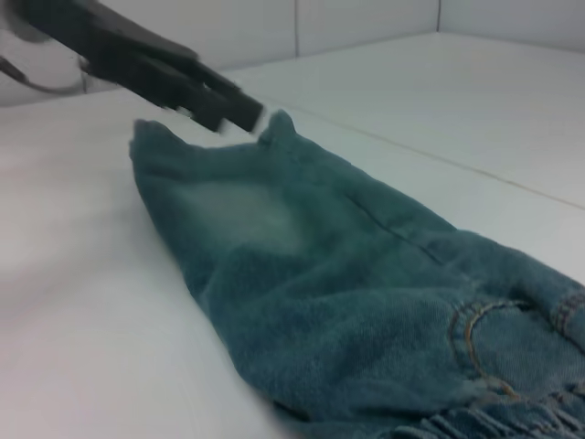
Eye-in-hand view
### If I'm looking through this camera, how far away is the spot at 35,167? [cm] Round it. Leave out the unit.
60

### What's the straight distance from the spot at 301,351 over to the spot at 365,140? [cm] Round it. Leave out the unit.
39

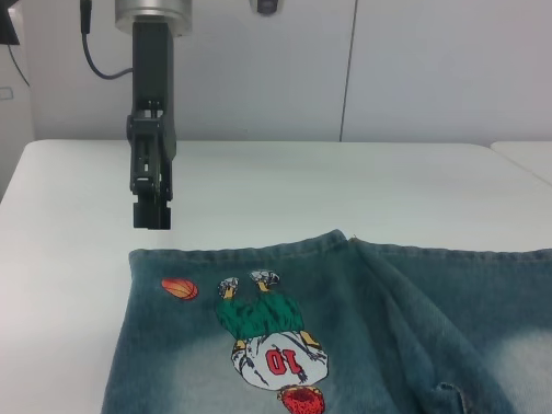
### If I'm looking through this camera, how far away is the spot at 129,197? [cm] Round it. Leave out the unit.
67

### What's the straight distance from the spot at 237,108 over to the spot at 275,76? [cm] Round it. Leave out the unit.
6

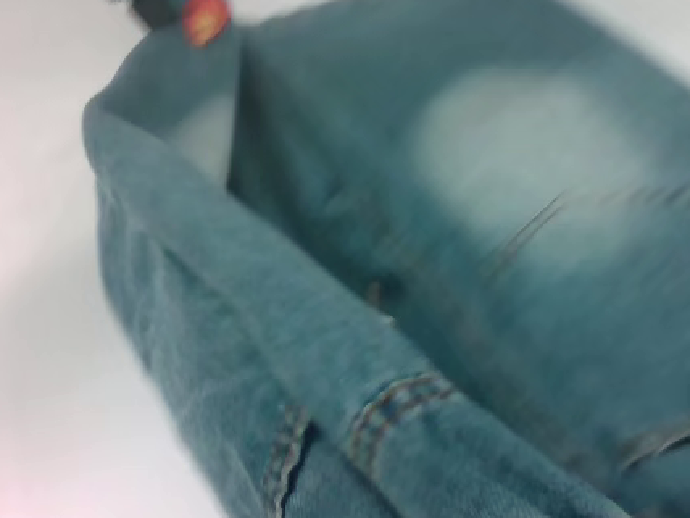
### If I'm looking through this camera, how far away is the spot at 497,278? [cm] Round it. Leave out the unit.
40

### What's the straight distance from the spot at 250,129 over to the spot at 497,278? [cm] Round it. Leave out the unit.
18

